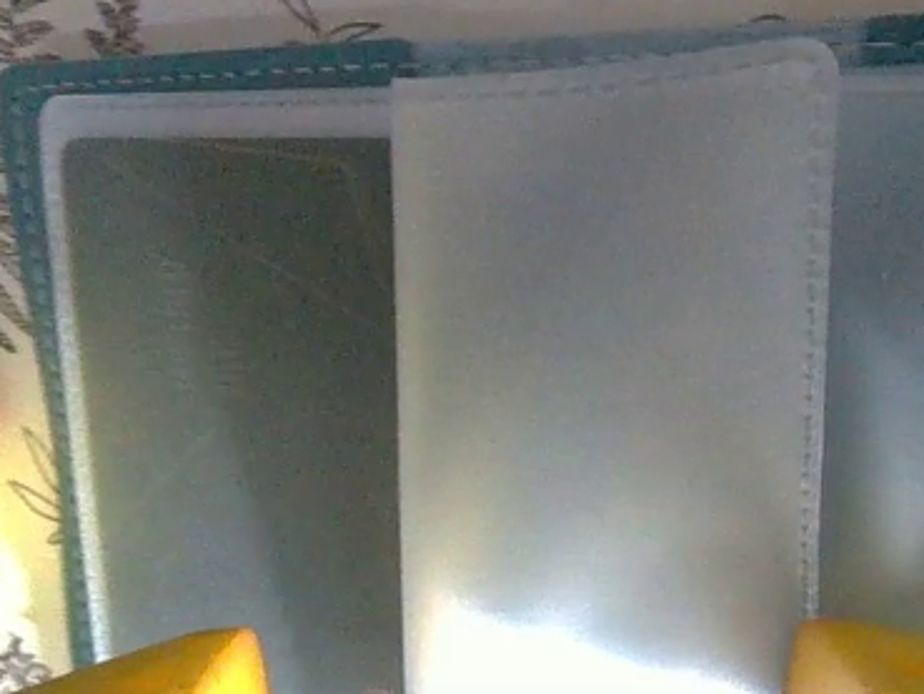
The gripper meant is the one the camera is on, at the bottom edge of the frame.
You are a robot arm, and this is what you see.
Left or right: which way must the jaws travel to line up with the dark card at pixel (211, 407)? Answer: Left
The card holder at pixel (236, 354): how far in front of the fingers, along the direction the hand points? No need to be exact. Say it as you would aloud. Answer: Thirty-four millimetres
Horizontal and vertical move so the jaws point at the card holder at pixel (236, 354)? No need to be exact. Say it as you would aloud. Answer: Left: thirty-five millimetres and up: seventeen millimetres
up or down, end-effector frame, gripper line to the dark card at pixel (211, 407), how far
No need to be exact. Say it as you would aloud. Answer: Up: nine millimetres
